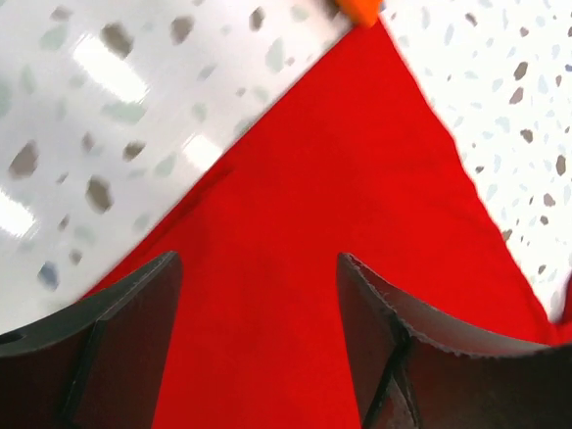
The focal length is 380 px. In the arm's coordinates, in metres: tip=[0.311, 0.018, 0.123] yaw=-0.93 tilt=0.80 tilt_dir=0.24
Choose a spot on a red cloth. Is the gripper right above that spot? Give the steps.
Red cloth: pixel (349, 168)
Where the gripper would land: (200, 215)
Offset right in the picture ≈ 0.113 m
Offset up in the picture ≈ 0.029 m
Picture right, in the arm's axes = (cos(yaw), sin(yaw)) = (cos(-0.93), sin(-0.93)) = (0.598, -0.802)
Picture up, in the arm's axes = (-sin(yaw), cos(yaw)) = (0.802, 0.598)
Move = offset right × picture right + offset up × picture up = 0.113 × (0.598, -0.802) + 0.029 × (0.802, 0.598) = (0.091, -0.073) m
Goal = tip + move = (0.311, 0.018) + (0.091, -0.073) = (0.402, -0.055) m
Length of the move = √(0.091² + (-0.073)²) = 0.117 m
Lined up (within 0.02 m)? 0.117 ≥ 0.02, so no
